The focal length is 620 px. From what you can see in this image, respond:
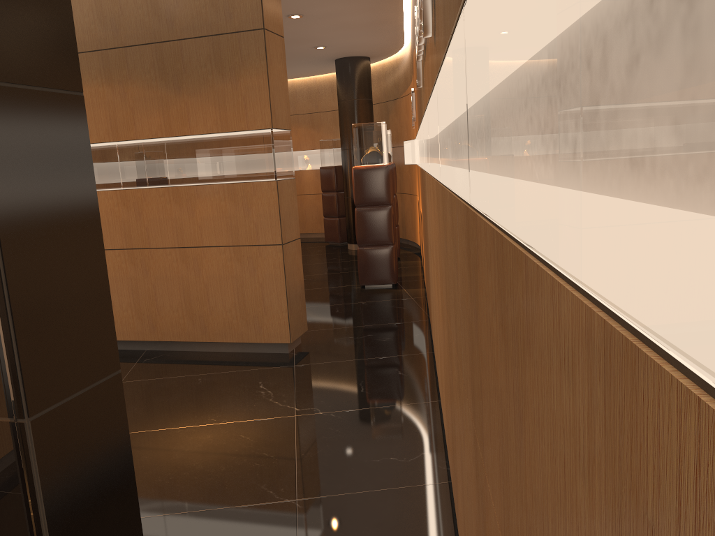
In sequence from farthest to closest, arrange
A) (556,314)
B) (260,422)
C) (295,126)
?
(295,126), (260,422), (556,314)

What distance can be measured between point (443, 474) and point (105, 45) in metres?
4.30

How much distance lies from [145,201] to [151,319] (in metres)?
1.04

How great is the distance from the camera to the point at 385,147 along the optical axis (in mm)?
7393

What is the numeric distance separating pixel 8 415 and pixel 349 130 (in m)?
9.53

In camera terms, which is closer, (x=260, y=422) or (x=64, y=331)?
(x=64, y=331)

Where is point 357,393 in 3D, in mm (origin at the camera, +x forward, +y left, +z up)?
(4211, -2, -857)

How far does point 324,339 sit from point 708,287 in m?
5.35

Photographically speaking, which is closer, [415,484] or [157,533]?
[157,533]

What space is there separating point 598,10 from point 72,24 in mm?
1837

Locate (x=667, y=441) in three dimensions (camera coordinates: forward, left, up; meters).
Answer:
(0.31, -0.15, -0.09)

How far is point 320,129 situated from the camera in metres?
12.8

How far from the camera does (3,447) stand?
1.59 metres

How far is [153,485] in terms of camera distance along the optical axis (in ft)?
10.3

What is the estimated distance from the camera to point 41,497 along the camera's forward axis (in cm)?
170

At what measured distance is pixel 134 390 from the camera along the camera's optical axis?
4.57 m

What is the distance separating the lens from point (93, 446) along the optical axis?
6.22 ft

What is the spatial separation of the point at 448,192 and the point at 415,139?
8.24m

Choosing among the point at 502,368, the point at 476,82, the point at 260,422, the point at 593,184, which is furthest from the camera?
the point at 260,422

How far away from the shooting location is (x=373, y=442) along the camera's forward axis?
347cm

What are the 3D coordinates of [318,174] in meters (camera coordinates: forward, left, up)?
(12.97, 0.81, 1.97)

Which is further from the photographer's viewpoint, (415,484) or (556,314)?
(415,484)

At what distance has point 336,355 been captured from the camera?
5080 mm
